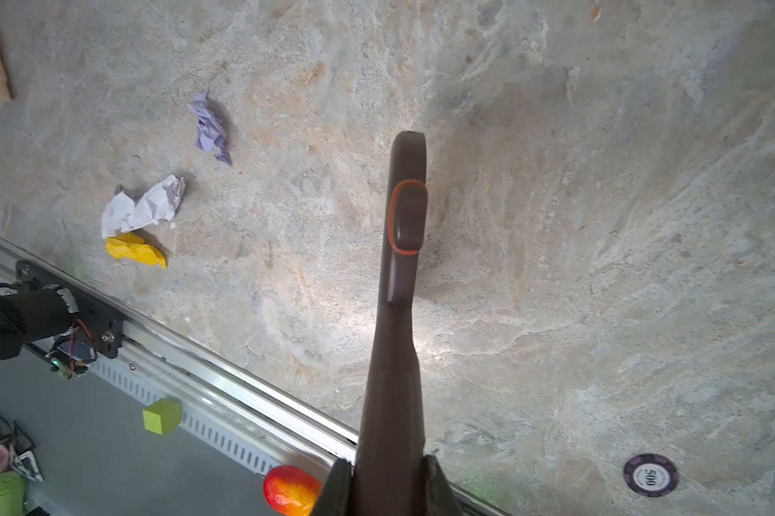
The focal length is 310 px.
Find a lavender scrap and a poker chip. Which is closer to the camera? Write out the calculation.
Lavender scrap: at (212, 135), depth ~ 31.0 cm
Poker chip: at (650, 472), depth ~ 27.7 cm
Depths: 27.7 < 31.0
Closer: poker chip
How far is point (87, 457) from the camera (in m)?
0.535
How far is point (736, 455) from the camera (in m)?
0.256
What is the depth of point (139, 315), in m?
0.428
